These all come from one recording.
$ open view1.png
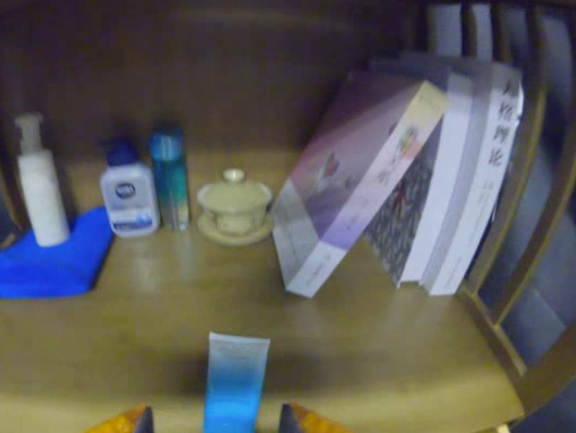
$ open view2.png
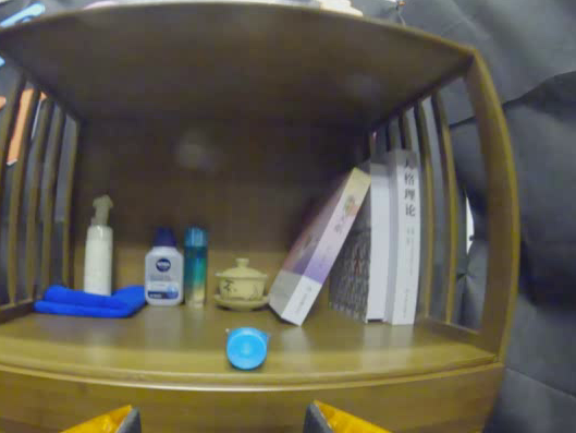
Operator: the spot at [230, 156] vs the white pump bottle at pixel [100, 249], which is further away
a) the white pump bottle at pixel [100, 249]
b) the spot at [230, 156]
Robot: b)
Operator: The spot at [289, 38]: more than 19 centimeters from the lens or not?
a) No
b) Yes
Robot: b)
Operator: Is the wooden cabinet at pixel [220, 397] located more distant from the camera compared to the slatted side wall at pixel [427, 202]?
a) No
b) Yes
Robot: a)
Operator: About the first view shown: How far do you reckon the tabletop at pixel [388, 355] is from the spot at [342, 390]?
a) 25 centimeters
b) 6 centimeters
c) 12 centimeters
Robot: b)
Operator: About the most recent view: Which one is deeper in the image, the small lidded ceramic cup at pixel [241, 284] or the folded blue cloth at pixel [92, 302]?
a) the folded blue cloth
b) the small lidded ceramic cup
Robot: b)
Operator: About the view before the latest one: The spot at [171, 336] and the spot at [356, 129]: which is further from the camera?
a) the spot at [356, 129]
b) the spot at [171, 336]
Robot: a)
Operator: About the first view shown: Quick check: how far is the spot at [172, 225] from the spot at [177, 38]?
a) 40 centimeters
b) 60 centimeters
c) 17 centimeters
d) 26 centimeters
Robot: d)
